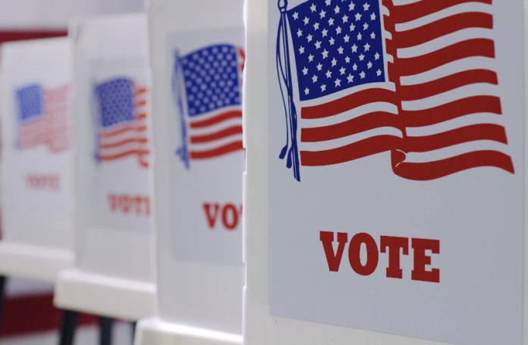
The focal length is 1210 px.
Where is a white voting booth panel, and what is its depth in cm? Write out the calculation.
Pixel: (112, 170)
Edges: (112, 16), (112, 314)
Span in pixels = 314 - 16 = 298 px
Physical span ≈ 48.0 cm
Distance from the camera = focal length * physical span / span in pixels = 1210 * 48.0 / 298 = 194.9 cm
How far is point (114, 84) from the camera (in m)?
1.947
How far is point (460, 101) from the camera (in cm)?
119.6
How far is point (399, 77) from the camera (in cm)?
123.2
